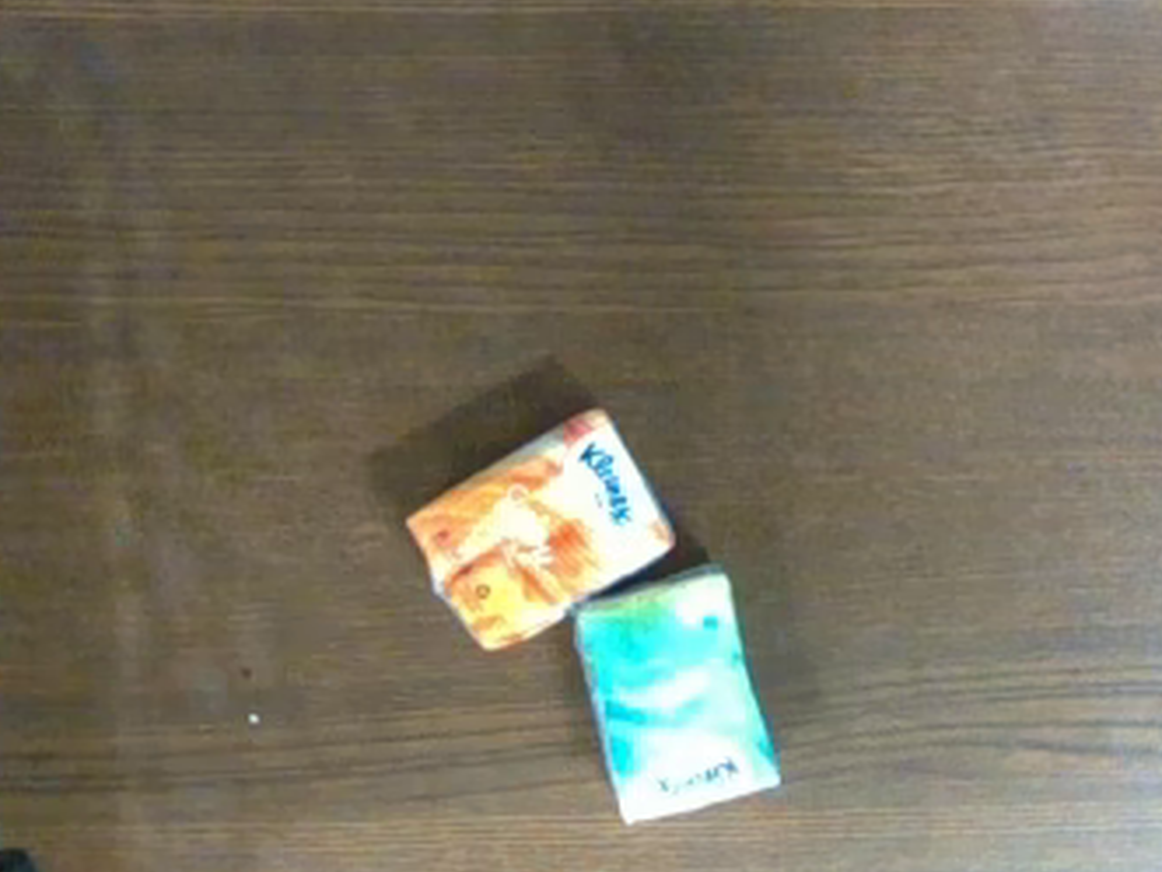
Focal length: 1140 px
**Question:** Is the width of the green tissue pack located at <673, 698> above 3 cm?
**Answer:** Yes.

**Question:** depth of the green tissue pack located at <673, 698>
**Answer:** Maybe 37.1 cm.

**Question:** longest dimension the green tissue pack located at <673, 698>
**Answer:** Roughly 7.6 cm at its longest.

